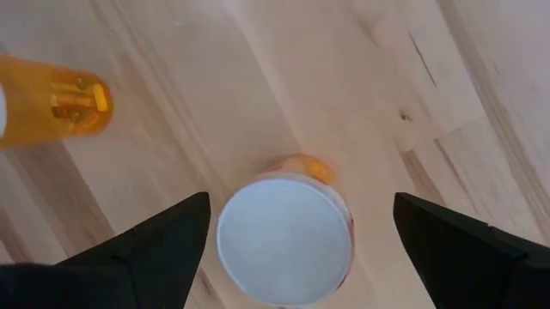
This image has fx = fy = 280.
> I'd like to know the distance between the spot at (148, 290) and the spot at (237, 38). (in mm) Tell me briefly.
Between the spot at (148, 290) and the spot at (237, 38), the distance is 124 mm.
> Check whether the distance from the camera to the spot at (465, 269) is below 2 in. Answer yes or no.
No
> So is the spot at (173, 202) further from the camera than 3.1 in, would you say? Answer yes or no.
Yes
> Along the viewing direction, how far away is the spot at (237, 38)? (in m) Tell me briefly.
The camera sees the spot at (237, 38) at a depth of 0.146 m.
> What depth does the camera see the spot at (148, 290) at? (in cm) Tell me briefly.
Measured from the camera, the spot at (148, 290) is 6.5 cm away.
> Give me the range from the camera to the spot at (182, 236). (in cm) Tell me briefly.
The distance between the lens and the spot at (182, 236) is 8.2 cm.
